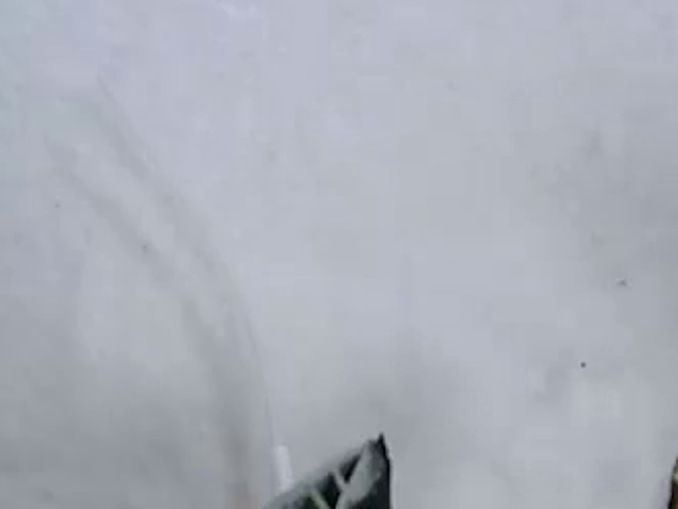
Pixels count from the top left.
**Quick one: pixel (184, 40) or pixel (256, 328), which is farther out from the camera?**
Pixel (184, 40)

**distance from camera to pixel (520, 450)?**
Approximately 7.4 inches

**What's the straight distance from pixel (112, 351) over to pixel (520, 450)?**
Approximately 3.6 inches

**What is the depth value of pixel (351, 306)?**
Approximately 8.2 inches

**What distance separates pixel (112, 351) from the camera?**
Approximately 8.3 inches

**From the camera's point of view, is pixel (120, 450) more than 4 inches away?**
Yes

